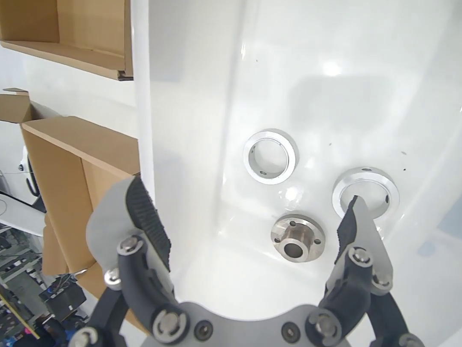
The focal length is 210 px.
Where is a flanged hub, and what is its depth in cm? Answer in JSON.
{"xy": [296, 241], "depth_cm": 19.2}
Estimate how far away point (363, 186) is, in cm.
17.1
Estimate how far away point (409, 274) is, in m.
0.186
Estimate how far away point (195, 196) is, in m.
0.255
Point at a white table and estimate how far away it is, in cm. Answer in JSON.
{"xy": [365, 65], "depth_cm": 14.0}
